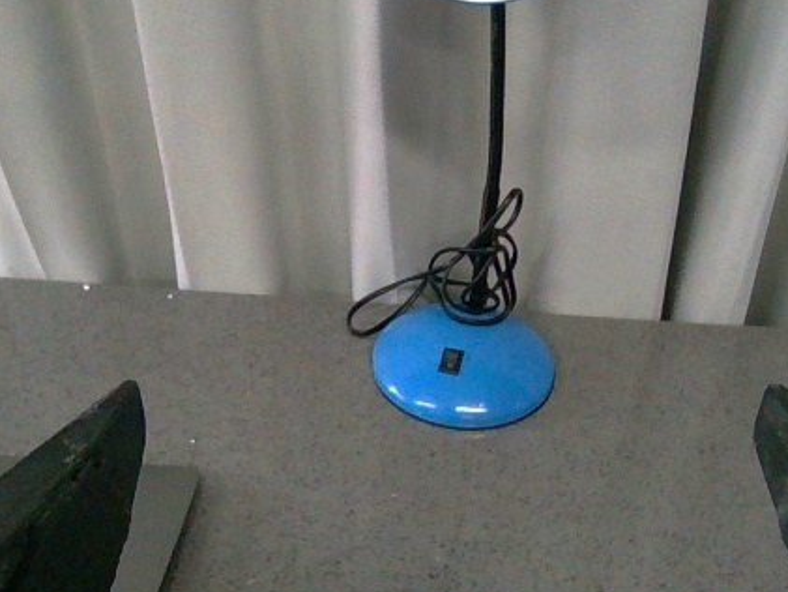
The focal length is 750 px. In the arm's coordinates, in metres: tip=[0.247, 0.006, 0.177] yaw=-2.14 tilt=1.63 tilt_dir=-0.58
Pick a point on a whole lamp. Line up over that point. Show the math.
Whole lamp: pixel (465, 360)
Going straight down, the gripper lands: below the image
Gap right in the image ≈ 0.052 m
Gap up in the image ≈ 0.364 m
Image right, in the arm's axes = (cos(yaw), sin(yaw)) = (cos(-2.14), sin(-2.14)) = (-0.539, -0.842)
Image up, in the arm's axes = (-sin(yaw), cos(yaw)) = (0.842, -0.539)
Move = gap right × image right + gap up × image up = 0.052 × (-0.539, -0.842) + 0.364 × (0.842, -0.539) = (0.278, -0.240) m
New position = tip + move = (0.247, 0.006) + (0.278, -0.240) = (0.525, -0.234) m
Distance to move = √(0.278² + (-0.240)²) = 0.367 m
Lined up to begin with (within 0.02 m)? 0.367 ≥ 0.02, so no
